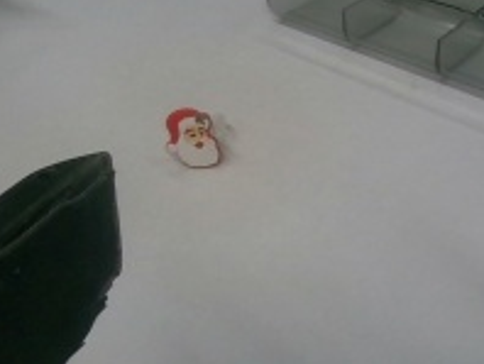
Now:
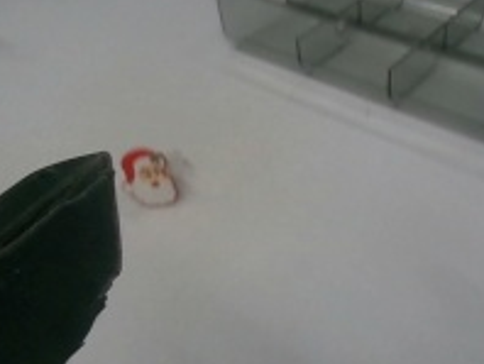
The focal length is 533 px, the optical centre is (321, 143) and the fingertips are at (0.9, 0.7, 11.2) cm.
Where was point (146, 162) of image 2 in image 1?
[192, 122]
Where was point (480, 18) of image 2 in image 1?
out of view
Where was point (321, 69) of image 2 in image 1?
[367, 43]
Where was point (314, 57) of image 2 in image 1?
[359, 31]
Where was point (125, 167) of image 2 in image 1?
[170, 127]
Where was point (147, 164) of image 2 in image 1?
[192, 125]
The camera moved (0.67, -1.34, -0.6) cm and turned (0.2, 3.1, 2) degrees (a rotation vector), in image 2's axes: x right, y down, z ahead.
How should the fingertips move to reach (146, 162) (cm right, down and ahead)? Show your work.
Match in image 1: (192, 122)
Lens distortion: small
Without the rotation = (192, 122) rotated by (-0.2, -3.1, -2) degrees = (160, 129)
Disparity in y = 129 − 162 = -33 px
Pixels from centre = 129 − 143 = -14 px
Depth = (focal length × move down − pixels from centre × move ahead) ÷ disparity = (533 × (-1.34) − (-14) × (-0.6)) ÷ (-33) = (-714.22 − 8.4) ÷ (-33) = -722.62 ÷ (-33) = 21.9 cm
Right of the camera = (x − centre x) × depth ÷ focal length = (146 − 321) × 21.9 ÷ 533 = -7.2 cm
Down from the camera = (y − centre y) × depth ÷ focal length = (162 − 143) × 21.9 ÷ 533 = 0.8 cm
Offset = (right, down, depth) − fingertips = (-7.2, 0.8, 21.9) − (0.9, 0.7, 11.2) = (-8.1, 0.1, 10.7) cm
Would closing now pinch that exact spot? no
